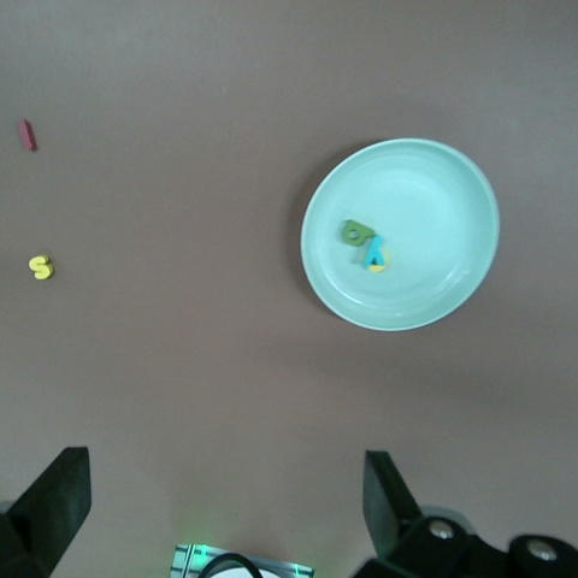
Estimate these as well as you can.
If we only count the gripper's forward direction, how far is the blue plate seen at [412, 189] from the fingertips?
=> About 326 millimeters
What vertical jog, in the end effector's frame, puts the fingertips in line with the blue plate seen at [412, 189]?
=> 126 millimeters up
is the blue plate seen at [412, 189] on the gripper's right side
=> Yes
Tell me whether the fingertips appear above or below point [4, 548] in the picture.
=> Above
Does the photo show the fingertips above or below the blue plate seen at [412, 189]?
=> Below
